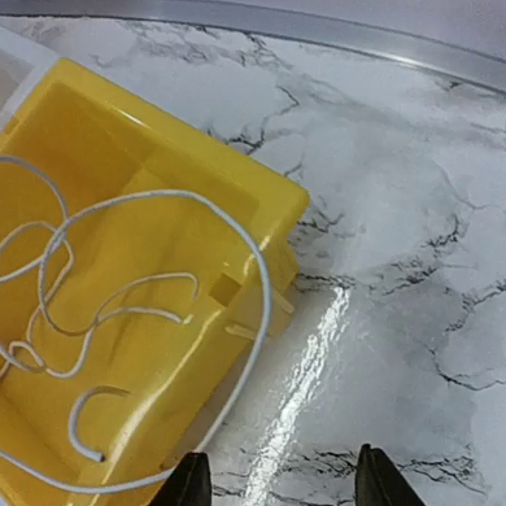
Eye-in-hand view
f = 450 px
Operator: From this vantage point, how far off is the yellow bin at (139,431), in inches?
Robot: 4.4
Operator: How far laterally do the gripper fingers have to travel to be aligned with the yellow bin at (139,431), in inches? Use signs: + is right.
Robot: -1.6
